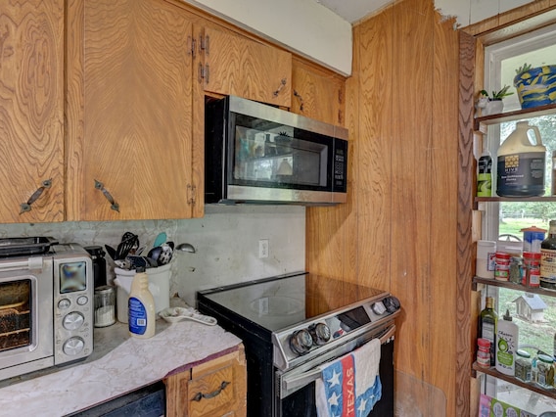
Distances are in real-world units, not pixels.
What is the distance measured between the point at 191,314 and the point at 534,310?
147 cm

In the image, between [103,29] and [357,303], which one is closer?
[103,29]

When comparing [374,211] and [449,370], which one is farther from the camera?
[374,211]

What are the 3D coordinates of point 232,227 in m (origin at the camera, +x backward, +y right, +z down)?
(-1.68, -0.25, 0.11)

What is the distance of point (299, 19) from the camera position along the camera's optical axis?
147cm

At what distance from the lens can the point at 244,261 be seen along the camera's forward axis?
1.73m

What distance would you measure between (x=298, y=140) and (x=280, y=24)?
534 mm

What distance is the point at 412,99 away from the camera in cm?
151

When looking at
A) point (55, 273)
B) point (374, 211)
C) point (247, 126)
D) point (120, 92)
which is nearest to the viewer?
point (55, 273)

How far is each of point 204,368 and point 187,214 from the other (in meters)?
0.54

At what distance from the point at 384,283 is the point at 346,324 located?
0.48m

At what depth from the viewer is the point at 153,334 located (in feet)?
3.48

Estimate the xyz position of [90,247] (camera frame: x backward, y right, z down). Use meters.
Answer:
(-1.21, -0.75, 0.15)

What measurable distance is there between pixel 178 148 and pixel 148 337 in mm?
682

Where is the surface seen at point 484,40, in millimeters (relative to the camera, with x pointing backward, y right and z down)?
(-1340, 913, -743)

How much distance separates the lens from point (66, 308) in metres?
0.86

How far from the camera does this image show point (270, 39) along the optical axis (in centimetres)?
138

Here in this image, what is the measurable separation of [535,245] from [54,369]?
173cm

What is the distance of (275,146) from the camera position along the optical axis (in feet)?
4.31

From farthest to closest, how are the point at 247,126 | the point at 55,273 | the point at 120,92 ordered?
the point at 247,126 → the point at 120,92 → the point at 55,273

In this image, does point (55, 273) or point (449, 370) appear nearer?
point (55, 273)

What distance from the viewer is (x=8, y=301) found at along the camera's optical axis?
819 millimetres

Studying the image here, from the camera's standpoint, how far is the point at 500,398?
4.55 ft
